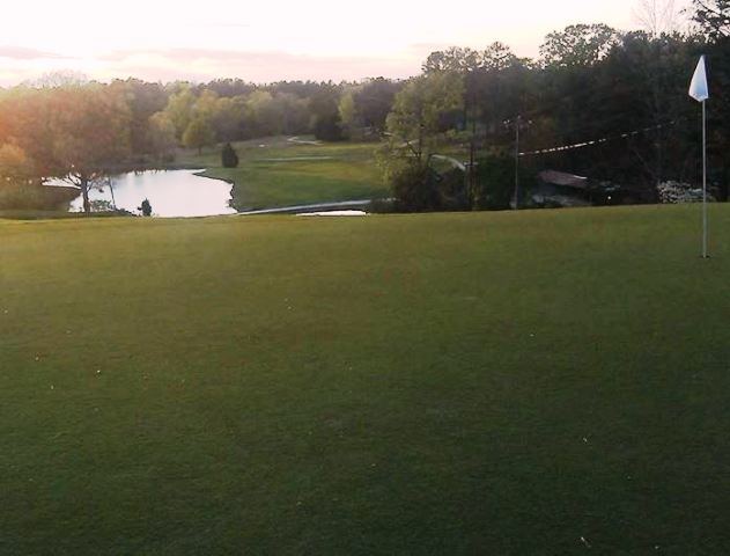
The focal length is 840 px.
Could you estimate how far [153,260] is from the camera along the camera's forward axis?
1048cm

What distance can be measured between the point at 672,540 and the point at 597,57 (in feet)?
172

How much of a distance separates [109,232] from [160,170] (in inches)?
2146

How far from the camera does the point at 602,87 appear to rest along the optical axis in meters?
41.2

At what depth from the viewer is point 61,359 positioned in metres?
6.02

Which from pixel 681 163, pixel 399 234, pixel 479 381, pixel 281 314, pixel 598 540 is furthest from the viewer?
pixel 681 163

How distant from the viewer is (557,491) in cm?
387

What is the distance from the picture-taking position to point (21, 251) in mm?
11375

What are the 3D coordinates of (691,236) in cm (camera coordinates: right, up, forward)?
(435, 55, 1120)

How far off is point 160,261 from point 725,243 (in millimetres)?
7072

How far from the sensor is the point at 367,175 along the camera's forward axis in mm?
58594

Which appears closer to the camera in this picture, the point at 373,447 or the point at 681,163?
the point at 373,447

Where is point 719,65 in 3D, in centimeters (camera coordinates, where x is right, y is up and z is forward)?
(1308, 784, 3103)

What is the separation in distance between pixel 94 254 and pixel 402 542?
8.48 metres

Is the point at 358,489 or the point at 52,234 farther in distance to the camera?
the point at 52,234

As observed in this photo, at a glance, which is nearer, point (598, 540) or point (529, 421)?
point (598, 540)

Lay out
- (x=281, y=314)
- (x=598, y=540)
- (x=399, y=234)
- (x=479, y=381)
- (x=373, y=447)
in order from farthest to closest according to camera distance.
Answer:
(x=399, y=234) > (x=281, y=314) > (x=479, y=381) > (x=373, y=447) > (x=598, y=540)

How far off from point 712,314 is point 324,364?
339 cm

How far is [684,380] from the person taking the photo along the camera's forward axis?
5.36 meters

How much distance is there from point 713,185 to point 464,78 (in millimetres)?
22221

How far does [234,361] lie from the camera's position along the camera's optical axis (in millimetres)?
5934

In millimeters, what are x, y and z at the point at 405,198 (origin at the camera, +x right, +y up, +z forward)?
(1972, 3859, 40906)

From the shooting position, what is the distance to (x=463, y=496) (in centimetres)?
382
